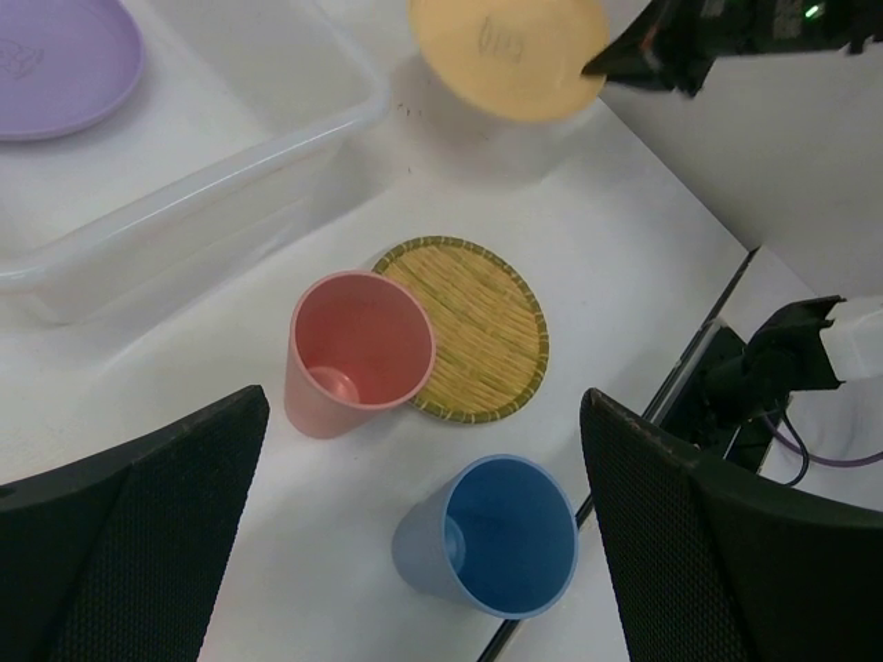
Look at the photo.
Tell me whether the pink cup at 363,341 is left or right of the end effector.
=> Left
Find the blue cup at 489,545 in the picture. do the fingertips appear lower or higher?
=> Higher
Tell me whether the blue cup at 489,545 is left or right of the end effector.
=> Right
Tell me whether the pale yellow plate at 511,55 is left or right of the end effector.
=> Right
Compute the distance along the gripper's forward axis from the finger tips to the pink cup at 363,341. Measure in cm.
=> About 15.7 cm
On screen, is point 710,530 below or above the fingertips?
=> Below
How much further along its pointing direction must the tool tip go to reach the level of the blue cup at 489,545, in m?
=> About 0.047 m
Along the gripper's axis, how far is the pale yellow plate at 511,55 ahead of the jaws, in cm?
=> About 42.7 cm
